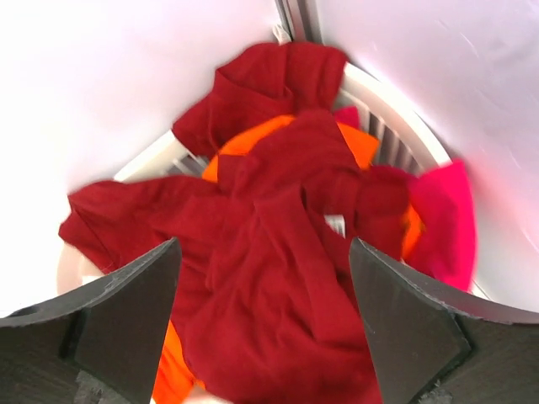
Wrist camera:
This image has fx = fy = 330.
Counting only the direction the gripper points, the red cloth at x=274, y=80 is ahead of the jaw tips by 0.24 m.
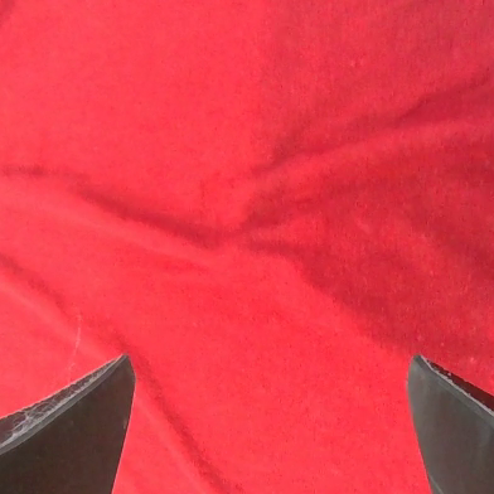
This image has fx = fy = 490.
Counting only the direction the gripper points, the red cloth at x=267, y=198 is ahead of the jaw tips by 0.11 m.
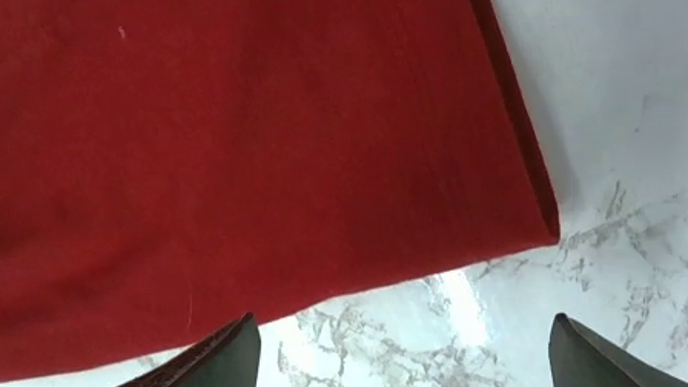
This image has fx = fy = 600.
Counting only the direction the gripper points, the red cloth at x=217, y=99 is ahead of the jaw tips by 0.07 m.
